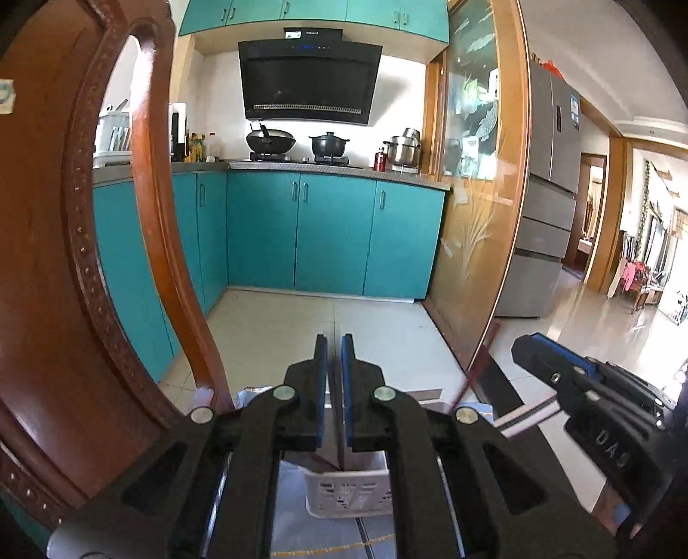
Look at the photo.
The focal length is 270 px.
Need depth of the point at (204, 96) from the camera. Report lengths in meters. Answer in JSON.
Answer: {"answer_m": 1.507}
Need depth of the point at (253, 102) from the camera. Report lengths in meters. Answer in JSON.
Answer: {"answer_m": 1.496}
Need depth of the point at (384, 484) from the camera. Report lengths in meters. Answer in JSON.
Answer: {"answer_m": 0.163}
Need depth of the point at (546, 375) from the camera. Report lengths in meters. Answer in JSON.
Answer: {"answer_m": 0.097}
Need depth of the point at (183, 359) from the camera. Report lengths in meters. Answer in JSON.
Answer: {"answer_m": 0.938}
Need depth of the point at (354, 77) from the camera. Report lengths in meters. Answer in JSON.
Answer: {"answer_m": 1.337}
